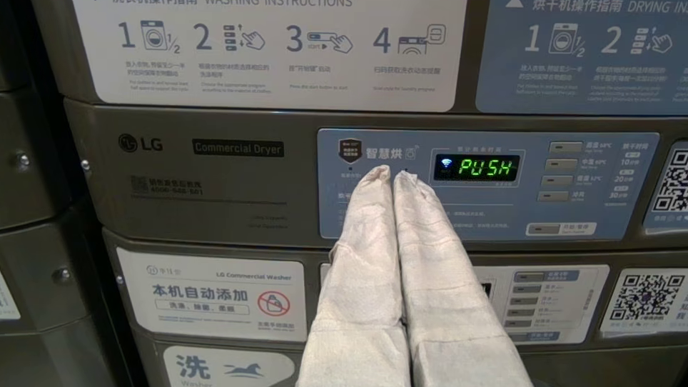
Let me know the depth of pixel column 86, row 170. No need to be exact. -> 43 cm
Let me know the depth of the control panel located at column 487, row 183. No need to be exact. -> 39 cm
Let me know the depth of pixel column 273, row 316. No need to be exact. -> 47 cm
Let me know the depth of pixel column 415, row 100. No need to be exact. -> 36 cm
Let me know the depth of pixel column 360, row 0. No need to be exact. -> 33 cm
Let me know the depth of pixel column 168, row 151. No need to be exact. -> 39 cm
